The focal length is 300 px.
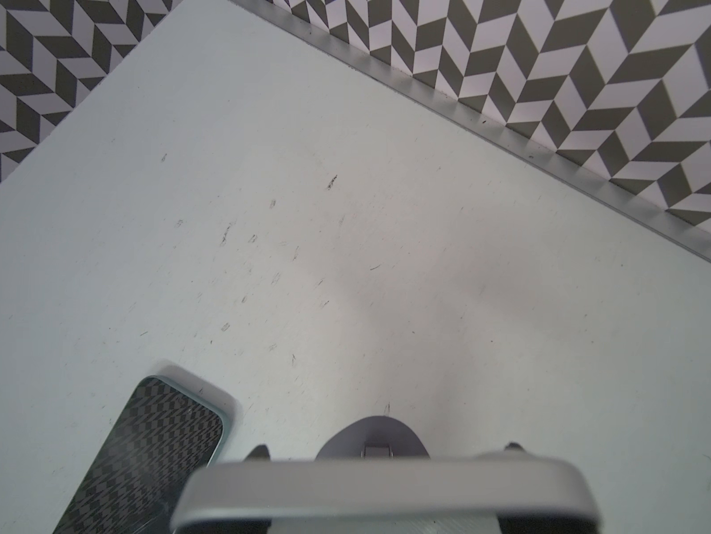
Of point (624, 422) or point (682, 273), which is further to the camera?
point (682, 273)

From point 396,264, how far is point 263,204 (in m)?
0.12

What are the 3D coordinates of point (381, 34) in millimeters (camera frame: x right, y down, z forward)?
(27, -202, 298)

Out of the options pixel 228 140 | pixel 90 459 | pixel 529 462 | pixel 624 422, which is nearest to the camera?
pixel 529 462

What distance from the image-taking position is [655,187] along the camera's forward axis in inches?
9.25

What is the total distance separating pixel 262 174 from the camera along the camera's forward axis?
0.884 feet

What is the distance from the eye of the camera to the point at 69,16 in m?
0.34

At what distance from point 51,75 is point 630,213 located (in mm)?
568

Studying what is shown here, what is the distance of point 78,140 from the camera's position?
29.6 centimetres

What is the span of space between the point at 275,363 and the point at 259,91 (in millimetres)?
233

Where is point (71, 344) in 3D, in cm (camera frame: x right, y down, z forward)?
(-21.2, 5.6, 23.8)

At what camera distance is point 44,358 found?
0.777ft

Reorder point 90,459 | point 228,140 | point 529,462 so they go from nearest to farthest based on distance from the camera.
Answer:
point 529,462 < point 90,459 < point 228,140

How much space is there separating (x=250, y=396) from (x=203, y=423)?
0.107 ft

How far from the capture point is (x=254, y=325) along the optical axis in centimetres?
22.8

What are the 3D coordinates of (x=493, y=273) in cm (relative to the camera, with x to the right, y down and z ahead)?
(10.8, 0.5, 22.4)

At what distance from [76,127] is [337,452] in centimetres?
34.8

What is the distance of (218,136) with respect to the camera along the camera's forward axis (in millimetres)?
285

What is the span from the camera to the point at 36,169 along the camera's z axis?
0.29 m

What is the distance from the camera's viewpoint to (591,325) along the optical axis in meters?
0.21

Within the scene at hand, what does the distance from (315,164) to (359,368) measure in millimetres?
165

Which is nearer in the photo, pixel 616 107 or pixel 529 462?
pixel 529 462

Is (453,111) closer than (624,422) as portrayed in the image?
No
